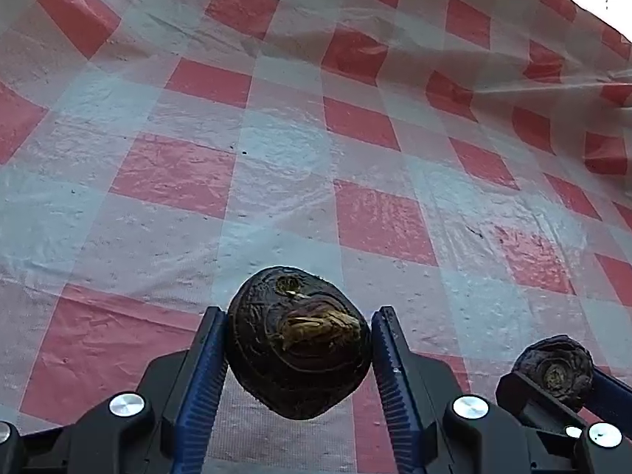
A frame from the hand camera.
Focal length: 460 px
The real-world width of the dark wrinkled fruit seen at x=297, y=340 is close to 4.0 cm.
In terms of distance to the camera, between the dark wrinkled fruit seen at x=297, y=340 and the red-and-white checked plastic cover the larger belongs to the red-and-white checked plastic cover.
